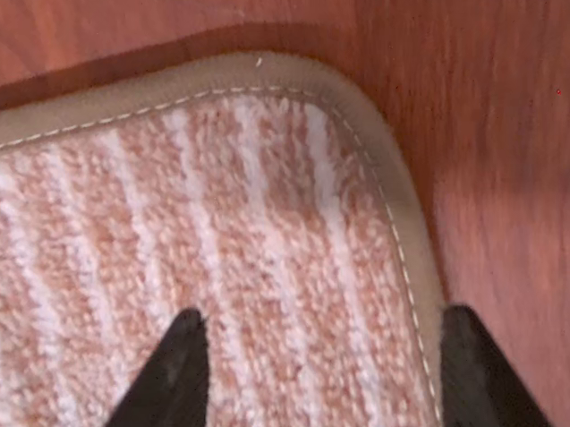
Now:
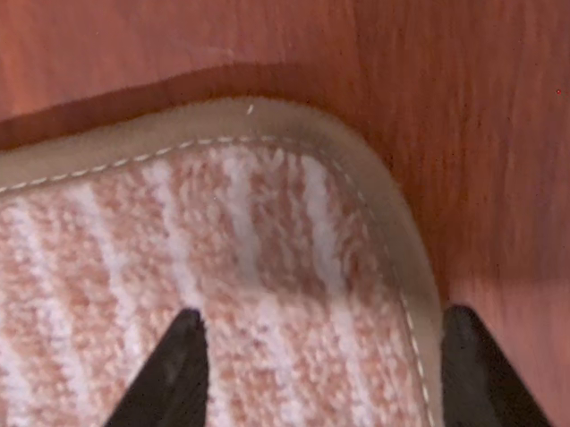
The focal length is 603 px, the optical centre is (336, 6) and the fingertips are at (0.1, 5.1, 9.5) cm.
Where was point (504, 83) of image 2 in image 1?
[485, 40]
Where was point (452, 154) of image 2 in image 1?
[439, 103]
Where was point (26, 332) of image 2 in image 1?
[56, 267]
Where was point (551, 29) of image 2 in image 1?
out of view
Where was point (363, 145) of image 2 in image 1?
[360, 94]
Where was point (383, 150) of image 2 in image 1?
[377, 99]
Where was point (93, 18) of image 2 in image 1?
out of view
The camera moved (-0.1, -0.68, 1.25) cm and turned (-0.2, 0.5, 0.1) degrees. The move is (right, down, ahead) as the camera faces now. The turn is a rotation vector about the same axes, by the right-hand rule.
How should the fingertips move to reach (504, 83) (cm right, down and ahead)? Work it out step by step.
Match in image 1: (485, 40)
Lens distortion: small
Corrected for the turn = (485, 40) rotated by (0.2, -0.5, -0.1) degrees = (479, 38)
Disparity in y = 38 - 83 = -45 px
Pixels from centre = 38 - 6 = 32 px
Depth = (focal length * move down - pixels from centre * move ahead) / disparity = (603 * (-0.68) - 32 * 1.25) / (-45) = (-410.04 - 40) / (-45) = -450.04 / (-45) = 10.0 cm
Right of the camera = (x - centre x) * depth / focal length = (504 - 336) * 10.0 / 603 = 2.8 cm
Down from the camera = (y - centre y) * depth / focal length = (83 - 6) * 10.0 / 603 = 1.3 cm
From the fingertips = (right, down, depth) - fingertips = (2.8, 1.3, 10.0) - (0.1, 5.1, 9.5) = (2.7, -3.8, 0.5) cm
Between the fingers? no
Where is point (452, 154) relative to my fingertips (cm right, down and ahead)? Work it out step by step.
Match in image 1: (439, 103)
Lens distortion: small
Corrected for the turn = (439, 103) rotated by (0.2, -0.5, -0.1) degrees = (434, 101)
Disparity in y = 101 - 154 = -53 px
Pixels from centre = 101 - 6 = 95 px
Depth = (focal length * move down - pixels from centre * move ahead) / disparity = (603 * (-0.68) - 95 * 1.25) / (-53) = (-410.04 - 118.75) / (-53) = -528.79 / (-53) = 10.0 cm
Right of the camera: about 1.9 cm
Down from the camera: about 2.3 cm
From the fingertips = (right, down, depth) - fingertips = (1.9, 2.3, 10.0) - (0.1, 5.1, 9.5) = (1.8, -2.8, 0.5) cm
Between the fingers? no
